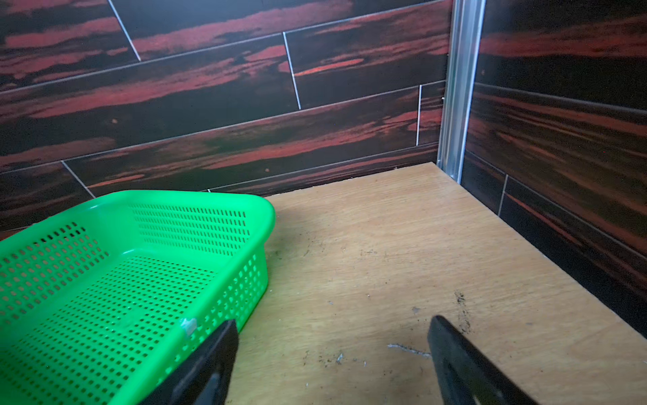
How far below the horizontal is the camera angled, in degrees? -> About 31°
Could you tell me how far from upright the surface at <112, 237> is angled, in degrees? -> About 12°
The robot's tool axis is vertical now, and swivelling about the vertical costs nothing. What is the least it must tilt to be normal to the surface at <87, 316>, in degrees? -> About 3°
